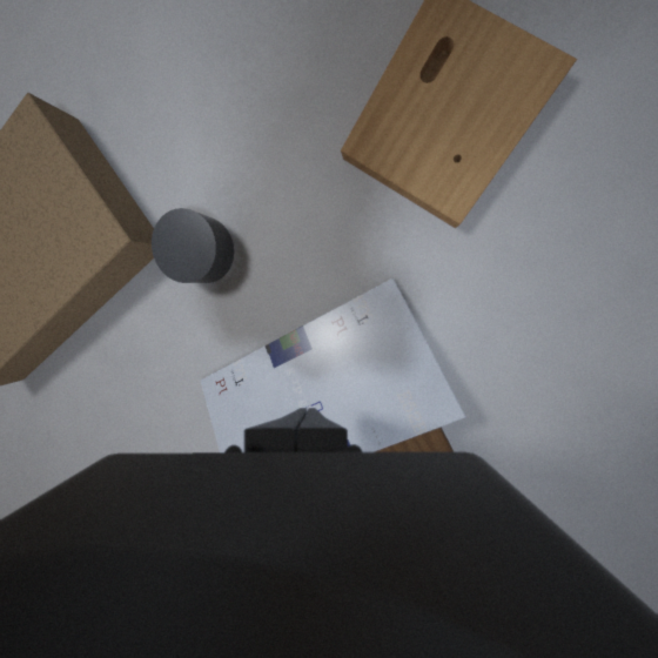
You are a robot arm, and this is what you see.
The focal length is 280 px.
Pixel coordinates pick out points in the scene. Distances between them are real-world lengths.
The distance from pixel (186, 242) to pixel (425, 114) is 6.1 in.
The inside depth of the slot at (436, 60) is 0.3 in.
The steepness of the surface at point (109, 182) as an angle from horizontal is 90 degrees.
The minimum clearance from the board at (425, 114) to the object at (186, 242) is 3.5 in.
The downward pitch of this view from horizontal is 76 degrees.
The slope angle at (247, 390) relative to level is 19 degrees.
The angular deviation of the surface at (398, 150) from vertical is 90 degrees.
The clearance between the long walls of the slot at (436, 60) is 0.3 in.
